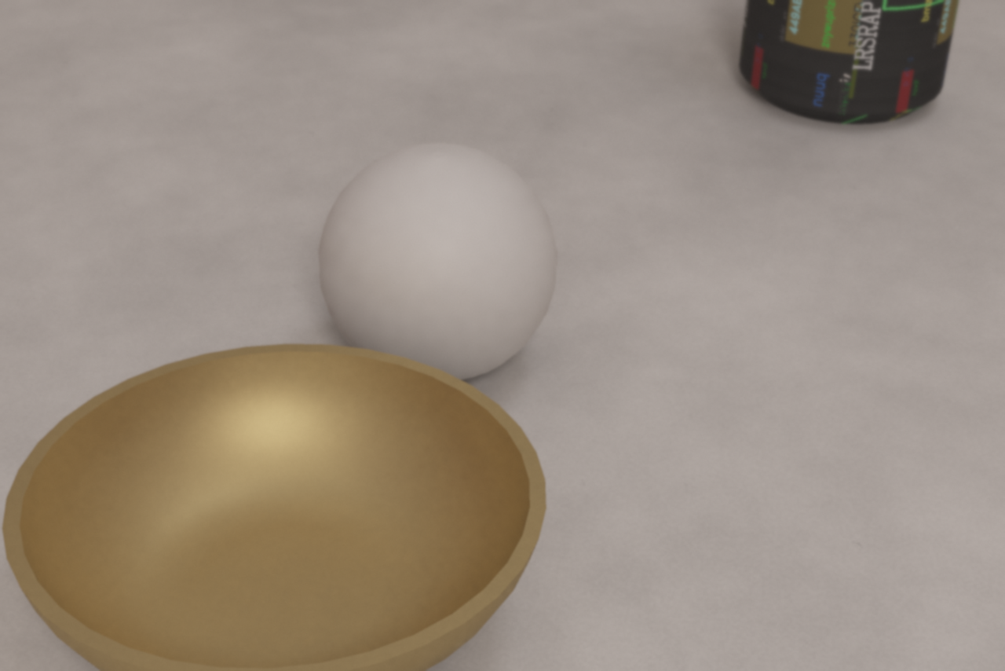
Operator: Which one is closer to the lens, the bowl located at (275, 515) or the surface at (377, 125), in this image?
Robot: The bowl located at (275, 515)
Operator: What's the distance to the surface at (529, 453) from the camera position (mm)?
Robot: Roughly 302 mm
Operator: Given the surface at (352, 445) and the surface at (626, 56), return the one farther from the camera.
Robot: The surface at (626, 56)
Operator: Is the surface at (453, 636) at a shallower depth than the surface at (354, 563)? Answer yes or no.
Robot: Yes
Operator: What's the distance between the surface at (529, 453) and the bowl located at (275, 515) (mm)?
Robot: Roughly 57 mm
Operator: What's the depth of the surface at (491, 407) in this frame (mm)?
Robot: Roughly 314 mm
Operator: How far apart are the surface at (453, 636) and the surface at (491, 407) in real space, point to point (mm)?
Robot: Roughly 63 mm
Operator: Using depth, how far is the surface at (626, 56) from the surface at (352, 445) (mm)?
Robot: Roughly 250 mm
